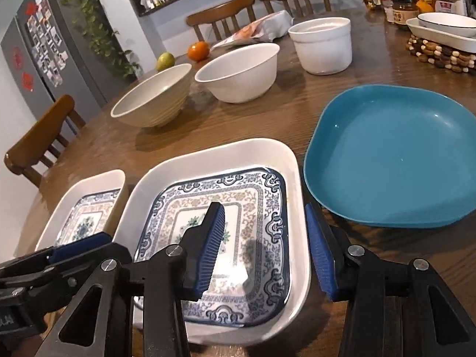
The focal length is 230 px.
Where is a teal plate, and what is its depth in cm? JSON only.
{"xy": [395, 157], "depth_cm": 14.1}
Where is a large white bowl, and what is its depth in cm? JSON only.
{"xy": [321, 41], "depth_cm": 23.8}
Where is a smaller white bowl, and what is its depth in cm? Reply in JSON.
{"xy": [240, 76], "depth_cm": 23.5}
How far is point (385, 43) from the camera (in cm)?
31.2
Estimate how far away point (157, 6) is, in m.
1.165
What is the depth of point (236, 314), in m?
0.099
